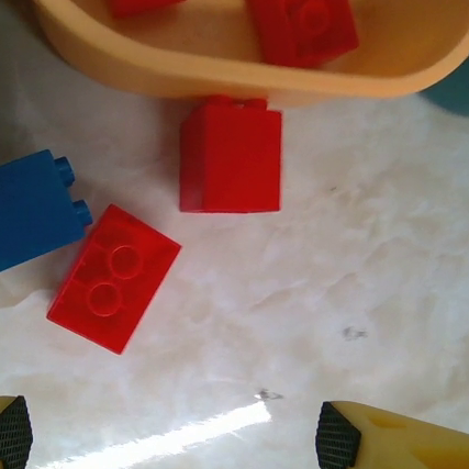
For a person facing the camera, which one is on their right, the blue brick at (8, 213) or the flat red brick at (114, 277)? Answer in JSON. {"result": "the blue brick"}
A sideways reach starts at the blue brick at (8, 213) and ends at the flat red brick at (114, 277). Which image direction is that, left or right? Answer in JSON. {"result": "right"}
